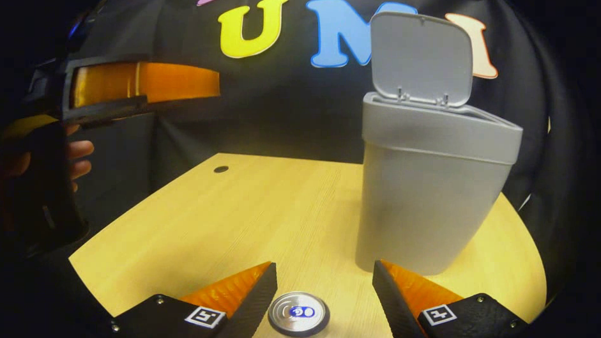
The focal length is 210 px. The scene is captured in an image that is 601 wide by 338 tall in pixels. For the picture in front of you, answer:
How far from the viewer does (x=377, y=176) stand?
0.203 m

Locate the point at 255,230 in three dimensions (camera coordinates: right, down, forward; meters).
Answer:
(-0.093, 0.139, 0.388)

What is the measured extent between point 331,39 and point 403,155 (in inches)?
21.28

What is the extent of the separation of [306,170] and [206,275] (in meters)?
0.445

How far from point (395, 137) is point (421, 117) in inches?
1.34

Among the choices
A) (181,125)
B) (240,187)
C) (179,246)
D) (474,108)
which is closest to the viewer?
(474,108)

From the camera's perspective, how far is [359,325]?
0.611ft

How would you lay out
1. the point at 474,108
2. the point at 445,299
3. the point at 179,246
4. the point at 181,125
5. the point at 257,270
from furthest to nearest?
the point at 181,125 > the point at 179,246 > the point at 474,108 > the point at 257,270 > the point at 445,299

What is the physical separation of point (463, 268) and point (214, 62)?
38.90 inches

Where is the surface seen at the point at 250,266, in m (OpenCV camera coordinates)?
(-0.090, 0.184, 0.303)

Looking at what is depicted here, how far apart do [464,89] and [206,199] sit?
0.652 meters

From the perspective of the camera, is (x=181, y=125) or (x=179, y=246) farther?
(x=181, y=125)

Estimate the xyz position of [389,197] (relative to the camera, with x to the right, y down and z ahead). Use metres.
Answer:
(0.096, 0.035, 0.205)

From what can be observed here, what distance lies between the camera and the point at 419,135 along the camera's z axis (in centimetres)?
16.0

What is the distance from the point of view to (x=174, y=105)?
2.410 feet

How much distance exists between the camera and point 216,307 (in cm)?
7.3

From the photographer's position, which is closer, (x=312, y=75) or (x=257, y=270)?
(x=257, y=270)

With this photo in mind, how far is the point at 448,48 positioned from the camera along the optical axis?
0.224m

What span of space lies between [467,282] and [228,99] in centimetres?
88.9

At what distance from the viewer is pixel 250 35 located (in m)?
0.545

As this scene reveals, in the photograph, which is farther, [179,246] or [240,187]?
[240,187]

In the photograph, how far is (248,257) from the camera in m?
0.321

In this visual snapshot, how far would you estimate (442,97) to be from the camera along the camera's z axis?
0.284 metres
